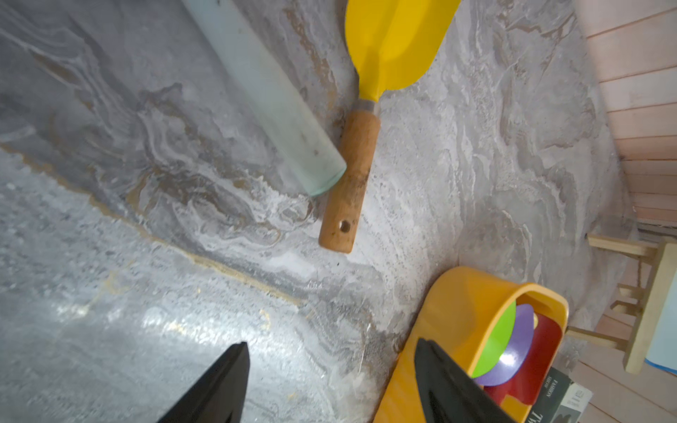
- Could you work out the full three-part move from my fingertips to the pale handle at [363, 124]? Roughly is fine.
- Right: 2 cm, up: 7 cm and forward: 8 cm.
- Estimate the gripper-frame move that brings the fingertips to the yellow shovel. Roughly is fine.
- Right: 4 cm, up: 12 cm and forward: 12 cm.
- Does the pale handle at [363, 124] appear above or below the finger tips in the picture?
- Above.
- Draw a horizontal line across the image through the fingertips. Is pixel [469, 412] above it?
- No.
